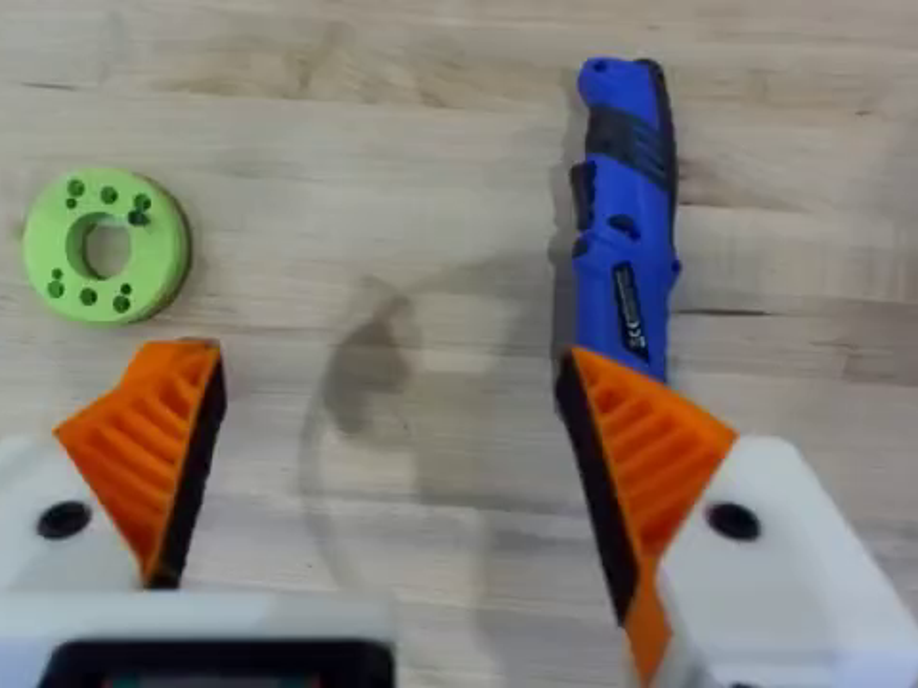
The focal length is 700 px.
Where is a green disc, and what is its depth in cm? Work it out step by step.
Position in the image: (98, 193)
Edges: (23, 246), (188, 246)
Span in the image = 188 - 23 = 165 px
Real span: about 9.2 cm
Distance from the camera = focal length * real span / span in the image = 700 * 9.2 / 165 = 39.0 cm
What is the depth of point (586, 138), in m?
0.369
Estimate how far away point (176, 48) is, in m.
0.404
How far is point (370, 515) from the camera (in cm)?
40.2
